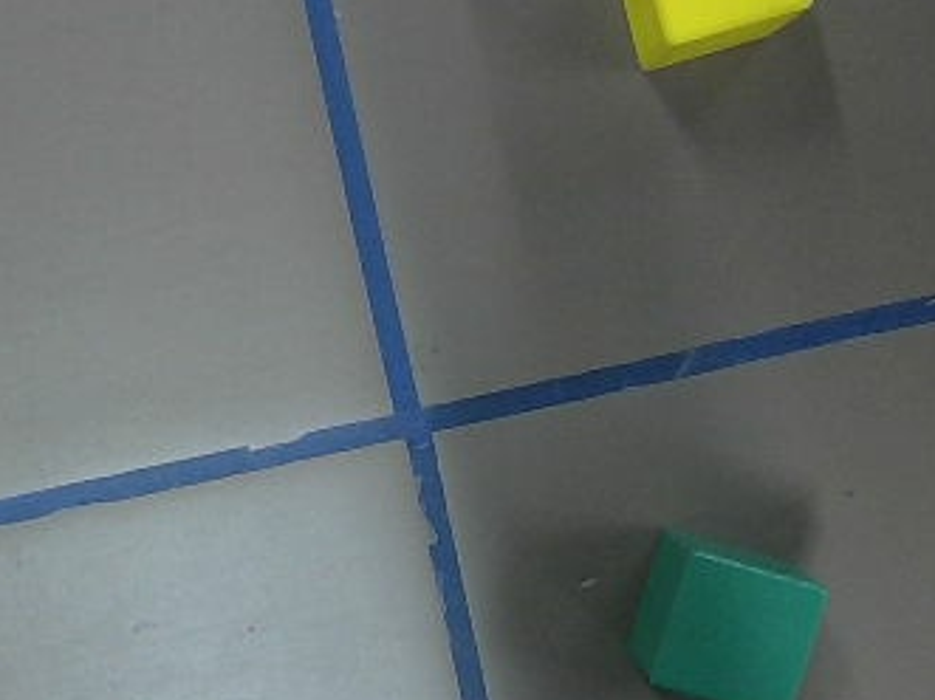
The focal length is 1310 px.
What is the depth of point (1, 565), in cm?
50.3
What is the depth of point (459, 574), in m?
0.497
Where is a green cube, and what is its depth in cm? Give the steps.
Position in the image: (724, 625)
Edge pixels: (641, 600), (808, 652)
Size in the image = √((808 - 641)² + (652 - 600)²) = 175 px
Real size ≈ 6.0 cm
Distance = focal length · real size / size in the image = 1310 · 6.0 / 175 = 44.9 cm
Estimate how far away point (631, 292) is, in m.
0.484
